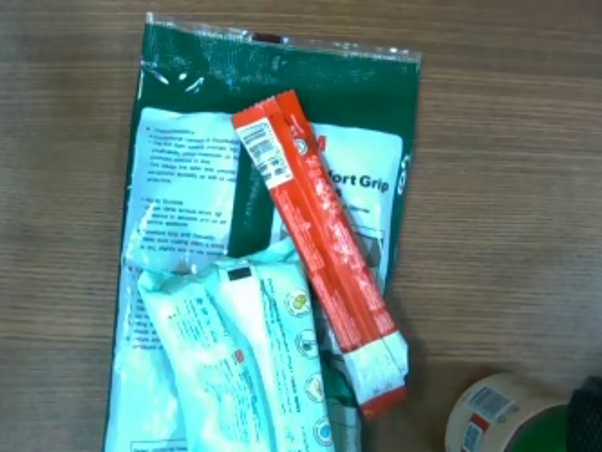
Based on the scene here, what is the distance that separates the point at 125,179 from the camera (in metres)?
0.279

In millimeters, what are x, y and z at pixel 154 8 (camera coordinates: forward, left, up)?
(291, 75, 111)

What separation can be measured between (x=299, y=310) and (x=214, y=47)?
0.133 m

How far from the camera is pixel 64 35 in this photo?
0.284 meters

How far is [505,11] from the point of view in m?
0.316

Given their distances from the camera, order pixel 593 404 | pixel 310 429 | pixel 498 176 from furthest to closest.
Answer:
pixel 498 176
pixel 310 429
pixel 593 404

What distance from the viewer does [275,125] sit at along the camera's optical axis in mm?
273

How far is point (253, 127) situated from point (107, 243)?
93 millimetres

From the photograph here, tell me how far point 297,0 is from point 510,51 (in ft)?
0.384

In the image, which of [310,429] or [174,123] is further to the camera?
[174,123]

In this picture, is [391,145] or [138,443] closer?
[138,443]

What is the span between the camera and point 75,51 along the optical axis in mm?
285

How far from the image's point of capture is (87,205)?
28.5 cm

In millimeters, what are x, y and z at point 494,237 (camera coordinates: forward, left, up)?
(314, -101, -6)

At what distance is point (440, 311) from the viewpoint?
310mm

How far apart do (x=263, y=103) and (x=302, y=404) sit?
0.137 m

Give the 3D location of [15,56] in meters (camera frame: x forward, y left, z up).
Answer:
(0.281, 0.143, 0.084)

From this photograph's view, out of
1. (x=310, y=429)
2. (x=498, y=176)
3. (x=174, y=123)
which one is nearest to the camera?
(x=310, y=429)

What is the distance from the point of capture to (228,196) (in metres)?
0.280

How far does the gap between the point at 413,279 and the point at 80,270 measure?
0.552 feet

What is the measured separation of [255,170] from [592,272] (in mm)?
188

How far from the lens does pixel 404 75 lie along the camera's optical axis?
30.0 centimetres
